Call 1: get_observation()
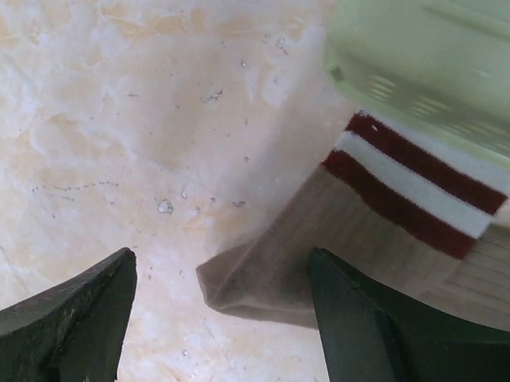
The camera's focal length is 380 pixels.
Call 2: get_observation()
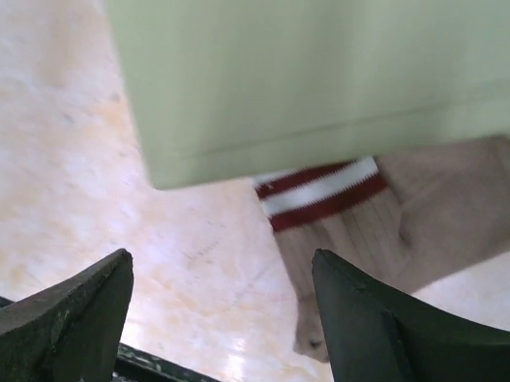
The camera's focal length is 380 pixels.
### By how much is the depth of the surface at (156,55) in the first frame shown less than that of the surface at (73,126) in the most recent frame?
0.067 m

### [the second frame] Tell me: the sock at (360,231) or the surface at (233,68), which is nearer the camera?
The surface at (233,68)

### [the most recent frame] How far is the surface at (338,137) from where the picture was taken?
About 0.133 m

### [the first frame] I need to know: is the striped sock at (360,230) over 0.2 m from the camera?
No

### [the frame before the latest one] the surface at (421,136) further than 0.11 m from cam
Yes

